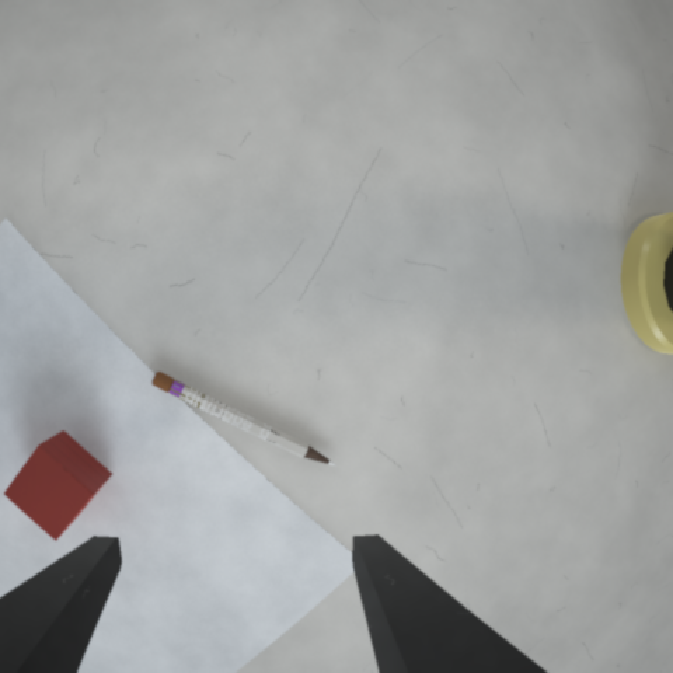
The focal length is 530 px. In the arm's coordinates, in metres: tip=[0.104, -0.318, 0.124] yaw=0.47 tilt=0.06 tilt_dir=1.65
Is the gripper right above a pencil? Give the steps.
Pencil: pixel (237, 418)
Spot straight below the gripper: (247, 424)
Error right in the picture ≈ -0.005 m
Error up in the picture ≈ 0.004 m
Picture right, in the arm's axes = (cos(yaw), sin(yaw)) = (cos(0.47), sin(0.47)) = (0.892, 0.453)
Picture up, in the arm's axes = (-sin(yaw), cos(yaw)) = (-0.453, 0.892)
Move = error right · picture right + error up · picture up = -0.005 · (0.892, 0.453) + 0.004 · (-0.453, 0.892) = (-0.006, 0.001) m
New position = tip + move = (0.104, -0.318) + (-0.006, 0.001) = (0.098, -0.317) m
Length of the move = √((-0.006)² + 0.001²) = 0.006 m
Lined up (within 0.02 m)? 0.006 < 0.02, so yes
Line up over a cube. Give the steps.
Cube: pixel (56, 484)
Spot straight below the gripper: (247, 424)
Error right in the picture ≈ -0.091 m
Error up in the picture ≈ -0.023 m
Picture right, in the arm's axes = (cos(yaw), sin(yaw)) = (cos(0.47), sin(0.47)) = (0.892, 0.453)
Picture up, in the arm's axes = (-sin(yaw), cos(yaw)) = (-0.453, 0.892)
Move = error right · picture right + error up · picture up = -0.091 · (0.892, 0.453) + (-0.023) · (-0.453, 0.892) = (-0.071, -0.062) m
New position = tip + move = (0.104, -0.318) + (-0.071, -0.062) = (0.033, -0.380) m
Length of the move = √((-0.071)² + (-0.062)²) = 0.094 m
Lined up already (within 0.02 m)? 0.094 ≥ 0.02, so no
